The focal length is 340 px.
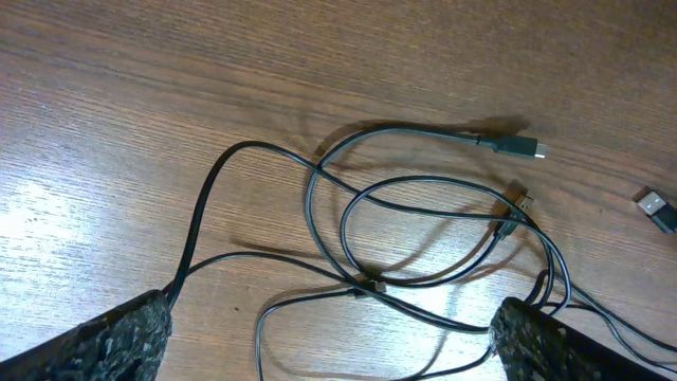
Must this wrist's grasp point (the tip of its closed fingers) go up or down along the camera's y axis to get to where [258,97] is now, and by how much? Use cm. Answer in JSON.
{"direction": "up", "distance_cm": 8.6}

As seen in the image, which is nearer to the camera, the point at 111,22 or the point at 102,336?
the point at 102,336

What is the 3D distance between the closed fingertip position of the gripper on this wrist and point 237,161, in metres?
0.137

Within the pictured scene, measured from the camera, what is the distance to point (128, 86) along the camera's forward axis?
18.6 centimetres

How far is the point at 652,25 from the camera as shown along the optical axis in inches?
7.68

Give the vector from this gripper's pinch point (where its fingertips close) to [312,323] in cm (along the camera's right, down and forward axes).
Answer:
(-2.0, 6.7, 16.5)

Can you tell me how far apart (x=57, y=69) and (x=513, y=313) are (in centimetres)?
23.5

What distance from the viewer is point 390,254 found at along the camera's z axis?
0.793ft

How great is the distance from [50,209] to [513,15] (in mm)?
295

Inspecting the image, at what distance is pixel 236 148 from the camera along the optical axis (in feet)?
0.668

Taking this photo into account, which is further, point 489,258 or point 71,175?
point 489,258

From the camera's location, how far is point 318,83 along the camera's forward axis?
193 mm

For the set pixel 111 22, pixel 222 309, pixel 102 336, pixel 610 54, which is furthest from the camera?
pixel 222 309

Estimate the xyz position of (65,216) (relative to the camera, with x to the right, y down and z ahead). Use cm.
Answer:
(-17.1, 1.6, 21.2)

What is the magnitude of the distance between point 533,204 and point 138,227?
264mm

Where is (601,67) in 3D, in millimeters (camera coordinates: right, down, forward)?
(155, -74, 202)

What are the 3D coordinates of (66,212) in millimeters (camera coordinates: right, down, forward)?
(-170, 13, 211)

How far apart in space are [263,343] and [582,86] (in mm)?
280

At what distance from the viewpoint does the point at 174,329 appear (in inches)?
9.95

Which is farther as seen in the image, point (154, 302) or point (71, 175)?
point (71, 175)

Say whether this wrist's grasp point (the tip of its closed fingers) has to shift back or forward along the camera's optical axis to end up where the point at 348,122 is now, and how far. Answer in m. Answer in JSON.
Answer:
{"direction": "forward", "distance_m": 0.108}

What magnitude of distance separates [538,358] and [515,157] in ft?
0.552

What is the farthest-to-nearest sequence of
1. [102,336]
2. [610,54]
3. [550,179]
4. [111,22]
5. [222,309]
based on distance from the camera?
1. [222,309]
2. [550,179]
3. [610,54]
4. [111,22]
5. [102,336]

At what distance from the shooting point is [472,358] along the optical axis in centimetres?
29.0

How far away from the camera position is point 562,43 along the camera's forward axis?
0.639ft

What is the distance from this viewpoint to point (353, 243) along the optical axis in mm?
236

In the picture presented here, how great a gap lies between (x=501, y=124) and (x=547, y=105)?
0.029 m
